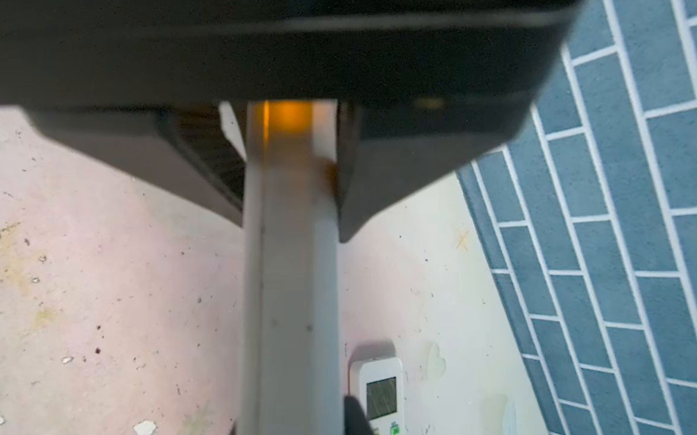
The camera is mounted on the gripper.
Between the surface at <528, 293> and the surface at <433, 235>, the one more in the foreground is the surface at <433, 235>.
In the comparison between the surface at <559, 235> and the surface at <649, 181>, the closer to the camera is the surface at <649, 181>.
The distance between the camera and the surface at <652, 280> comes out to 0.464 metres.
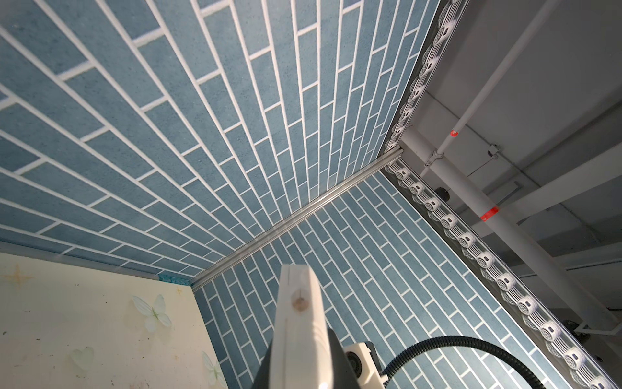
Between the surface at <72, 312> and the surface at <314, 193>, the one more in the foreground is the surface at <72, 312>.
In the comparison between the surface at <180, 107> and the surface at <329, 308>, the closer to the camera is the surface at <180, 107>.
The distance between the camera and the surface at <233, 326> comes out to 0.740 metres.
